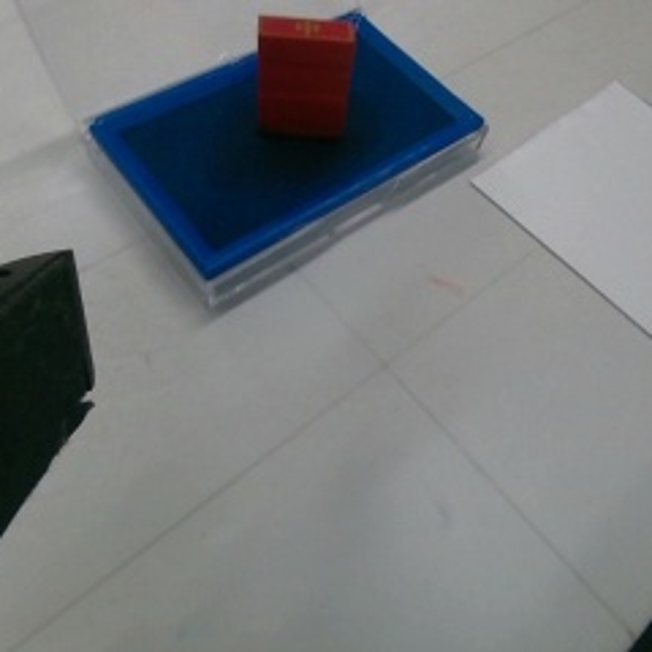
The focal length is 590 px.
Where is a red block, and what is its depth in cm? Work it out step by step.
Location: (302, 71)
Opposite edges: (260, 75), (352, 79)
Size in pixels = sqrt((352 - 260)**2 + (79 - 75)**2) = 92 px
Actual size ~ 3.2 cm
Depth = focal length * actual size / size in pixels = 590 * 3.2 / 92 = 20.5 cm
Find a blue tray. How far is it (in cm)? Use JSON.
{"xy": [213, 205], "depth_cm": 20.7}
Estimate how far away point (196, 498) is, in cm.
17.2
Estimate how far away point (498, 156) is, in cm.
25.3
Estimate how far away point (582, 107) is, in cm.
27.3
